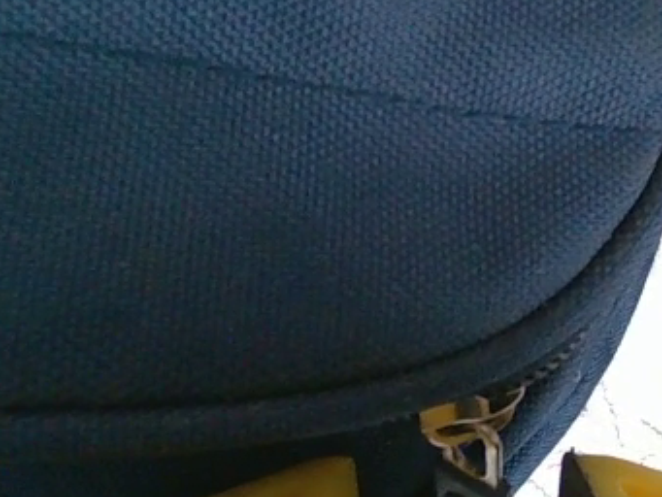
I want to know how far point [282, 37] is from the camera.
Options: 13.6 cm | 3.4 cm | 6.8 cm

6.8 cm

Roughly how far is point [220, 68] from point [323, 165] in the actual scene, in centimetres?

1.2 cm.

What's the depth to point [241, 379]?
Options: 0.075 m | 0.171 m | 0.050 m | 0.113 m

0.075 m

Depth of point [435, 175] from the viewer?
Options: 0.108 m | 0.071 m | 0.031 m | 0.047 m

0.071 m

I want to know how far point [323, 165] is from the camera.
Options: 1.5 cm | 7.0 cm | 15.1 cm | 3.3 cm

7.0 cm

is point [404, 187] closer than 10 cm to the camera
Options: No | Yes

Yes

